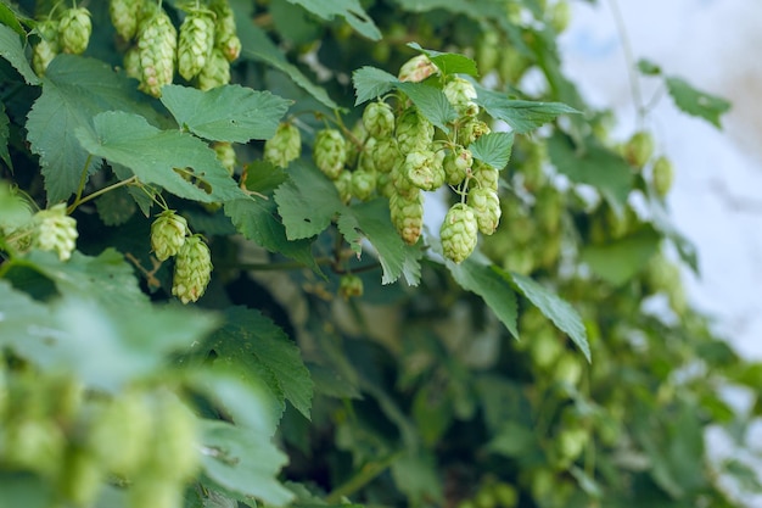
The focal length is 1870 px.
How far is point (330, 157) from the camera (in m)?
1.131
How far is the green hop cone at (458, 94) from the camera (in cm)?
106.6
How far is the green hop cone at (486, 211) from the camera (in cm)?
104.4
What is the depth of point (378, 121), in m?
1.081
